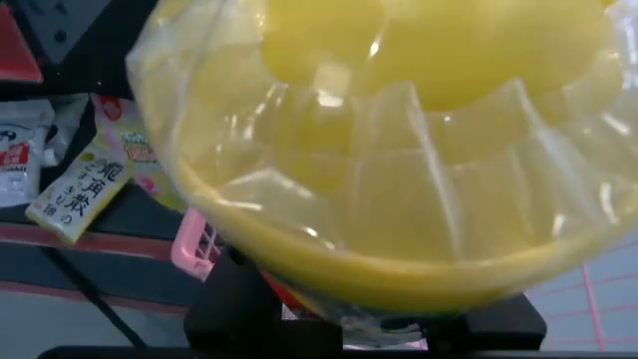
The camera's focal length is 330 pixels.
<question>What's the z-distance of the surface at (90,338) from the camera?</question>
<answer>0.969 meters</answer>
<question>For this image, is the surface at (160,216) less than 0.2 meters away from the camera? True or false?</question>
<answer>false</answer>
